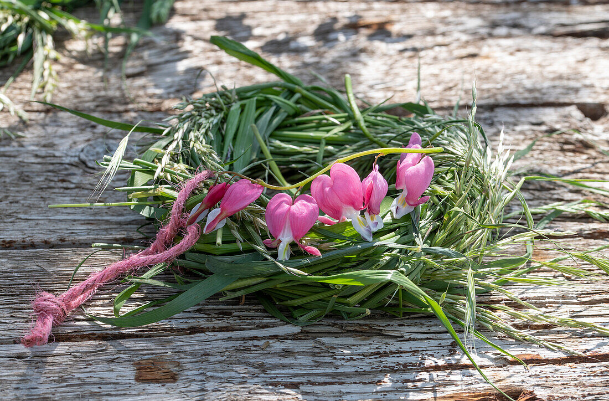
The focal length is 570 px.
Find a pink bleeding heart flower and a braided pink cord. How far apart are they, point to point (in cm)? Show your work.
Pink bleeding heart flower: pixel (341, 196), depth ≈ 19.9 cm
Braided pink cord: pixel (96, 279), depth ≈ 21.5 cm
Gap in the image plane ≈ 9.6 cm
Depth gap = 21.5 − 19.9 = 1.6 cm
Total distance = √(gap in the image plane² + depth gap²) = √(9.6² + 1.6²) = 9.7 cm
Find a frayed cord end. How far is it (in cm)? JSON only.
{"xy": [45, 319], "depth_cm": 20.4}
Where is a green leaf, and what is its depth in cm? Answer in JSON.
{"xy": [174, 303], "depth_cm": 20.0}
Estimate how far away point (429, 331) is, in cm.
21.6
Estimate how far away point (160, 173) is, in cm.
22.3
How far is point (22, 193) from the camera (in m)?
0.264
